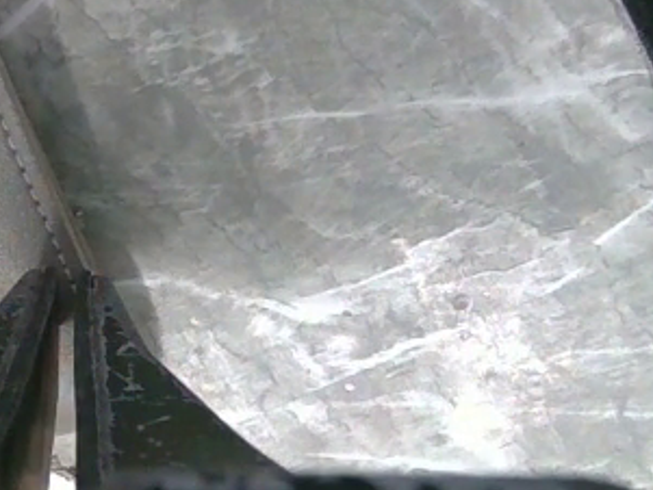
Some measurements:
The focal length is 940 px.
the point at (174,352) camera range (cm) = 16.7
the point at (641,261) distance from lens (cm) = 16.2
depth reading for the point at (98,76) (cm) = 14.7
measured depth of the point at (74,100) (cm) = 14.8
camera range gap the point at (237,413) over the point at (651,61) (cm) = 2.4
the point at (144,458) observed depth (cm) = 7.8
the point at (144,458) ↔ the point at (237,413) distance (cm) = 9.5
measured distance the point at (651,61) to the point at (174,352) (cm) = 8.9
